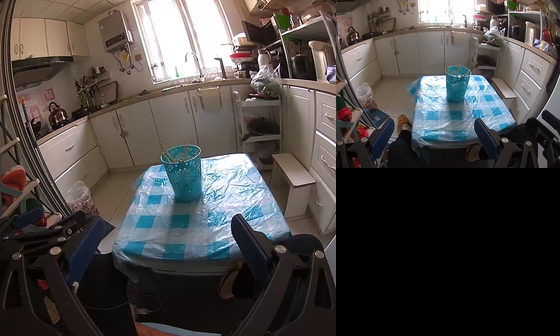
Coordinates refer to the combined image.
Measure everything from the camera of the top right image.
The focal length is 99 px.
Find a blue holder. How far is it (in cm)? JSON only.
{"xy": [457, 84], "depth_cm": 44.3}
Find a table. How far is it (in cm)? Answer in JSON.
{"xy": [460, 120], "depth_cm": 41.5}
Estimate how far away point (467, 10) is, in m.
1.315
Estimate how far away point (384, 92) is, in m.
1.335
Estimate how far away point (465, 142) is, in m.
0.339
